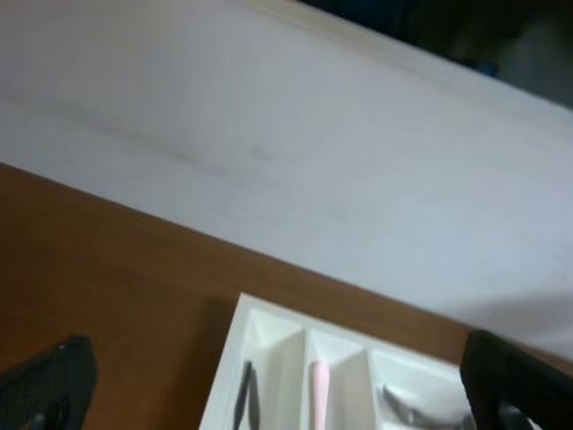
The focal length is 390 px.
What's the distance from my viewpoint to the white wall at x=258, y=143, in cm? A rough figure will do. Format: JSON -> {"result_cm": 60}
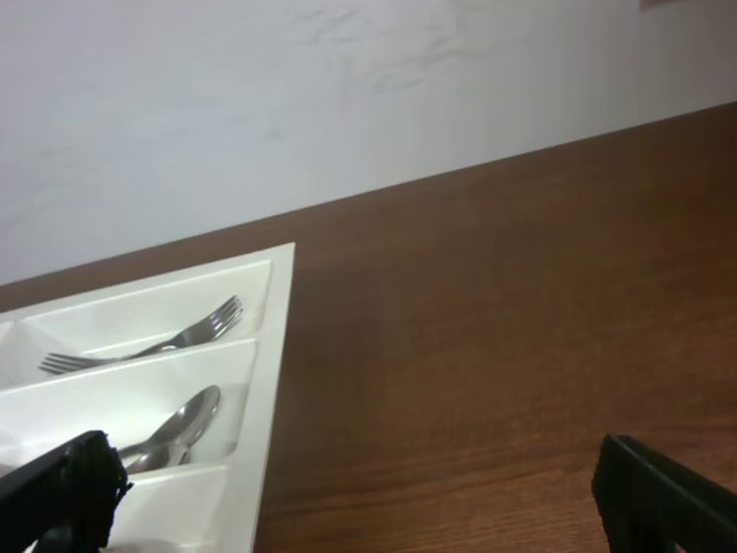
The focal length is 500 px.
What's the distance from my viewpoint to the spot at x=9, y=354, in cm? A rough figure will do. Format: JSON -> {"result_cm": 42}
